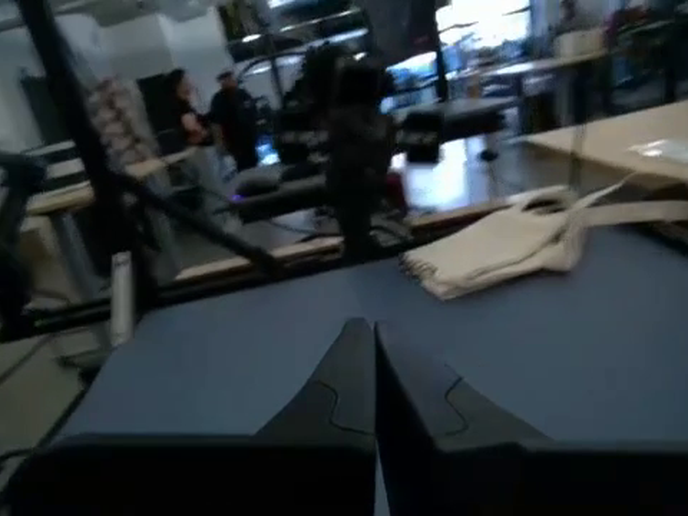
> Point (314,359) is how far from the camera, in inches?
It's 20.3 in away.
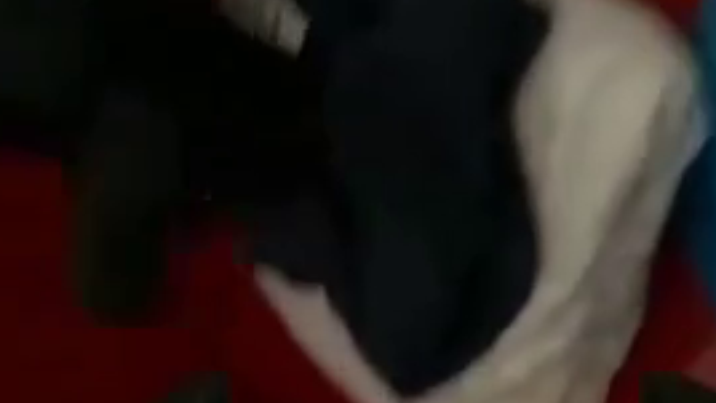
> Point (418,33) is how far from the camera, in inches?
It's 10.9 in away.
